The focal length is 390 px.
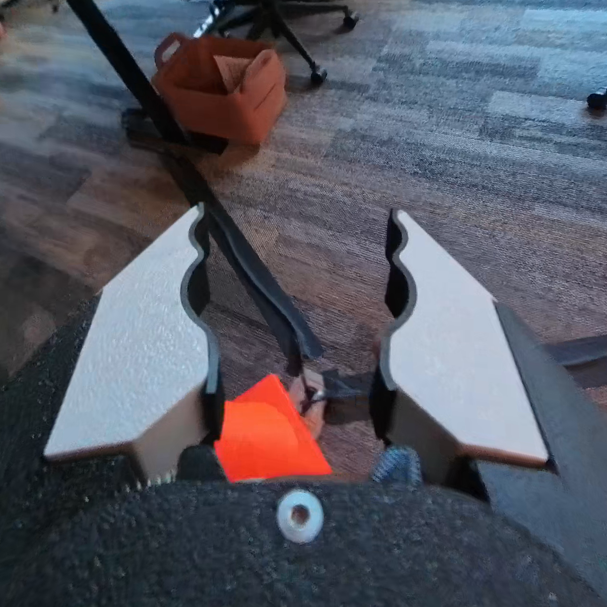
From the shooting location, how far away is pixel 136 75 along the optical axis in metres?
1.32

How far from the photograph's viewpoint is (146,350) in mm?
79

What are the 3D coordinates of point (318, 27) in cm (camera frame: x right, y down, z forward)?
(7.6, -136.1, 170.1)

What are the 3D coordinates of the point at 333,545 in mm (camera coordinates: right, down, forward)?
(4, 28, 52)

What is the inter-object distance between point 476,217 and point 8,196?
2005 mm

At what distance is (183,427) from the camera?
0.07 m

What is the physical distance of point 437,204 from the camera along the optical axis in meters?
1.22

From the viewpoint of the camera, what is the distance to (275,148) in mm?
1473

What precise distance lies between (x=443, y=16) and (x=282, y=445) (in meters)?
1.82

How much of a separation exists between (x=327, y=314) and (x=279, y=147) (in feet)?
2.40

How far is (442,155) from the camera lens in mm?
1282

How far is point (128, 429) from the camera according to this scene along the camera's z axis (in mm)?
67

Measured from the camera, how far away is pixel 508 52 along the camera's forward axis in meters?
1.38

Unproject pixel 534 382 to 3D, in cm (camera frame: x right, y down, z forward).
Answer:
(4.3, 1.3, 7.5)

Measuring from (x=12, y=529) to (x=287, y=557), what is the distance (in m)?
0.04

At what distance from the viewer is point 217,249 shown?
1.35 metres
